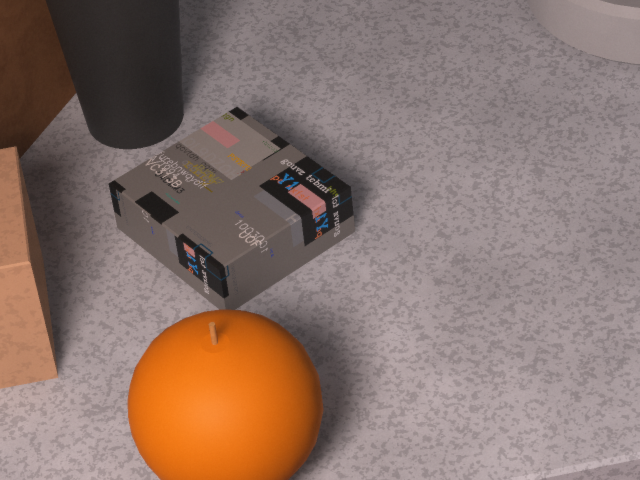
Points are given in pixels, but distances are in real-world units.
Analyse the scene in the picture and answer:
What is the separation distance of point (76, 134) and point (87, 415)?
188mm

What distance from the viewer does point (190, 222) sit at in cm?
95.4

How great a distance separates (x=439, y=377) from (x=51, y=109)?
0.26 metres

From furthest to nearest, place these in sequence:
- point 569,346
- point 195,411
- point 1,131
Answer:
point 1,131, point 569,346, point 195,411

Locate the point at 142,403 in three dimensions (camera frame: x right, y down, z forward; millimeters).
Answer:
(-69, 64, 840)

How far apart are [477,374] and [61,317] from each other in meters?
0.19

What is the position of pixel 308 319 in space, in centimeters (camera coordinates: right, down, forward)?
(-0.5, 3.5, 94.5)

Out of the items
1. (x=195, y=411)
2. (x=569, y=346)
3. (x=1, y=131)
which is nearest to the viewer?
(x=195, y=411)

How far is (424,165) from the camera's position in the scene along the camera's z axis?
101.3cm

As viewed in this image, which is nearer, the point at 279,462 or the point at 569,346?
the point at 279,462

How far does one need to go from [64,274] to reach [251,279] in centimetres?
9.1

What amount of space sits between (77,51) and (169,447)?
0.24 m

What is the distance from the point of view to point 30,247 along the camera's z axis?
2.964ft

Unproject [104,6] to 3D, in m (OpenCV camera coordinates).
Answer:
(-0.097, -0.105, 0.971)

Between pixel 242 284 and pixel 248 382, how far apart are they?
0.12 m

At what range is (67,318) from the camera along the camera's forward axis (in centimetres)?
95.8

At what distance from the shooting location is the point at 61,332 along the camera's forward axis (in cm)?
95.2

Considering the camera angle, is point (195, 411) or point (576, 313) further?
point (576, 313)

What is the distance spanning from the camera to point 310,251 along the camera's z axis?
96.7 cm

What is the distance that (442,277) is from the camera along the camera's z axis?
957 millimetres

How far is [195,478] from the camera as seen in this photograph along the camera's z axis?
0.83 meters

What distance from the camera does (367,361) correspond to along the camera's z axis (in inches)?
36.35

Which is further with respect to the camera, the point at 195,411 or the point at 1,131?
the point at 1,131
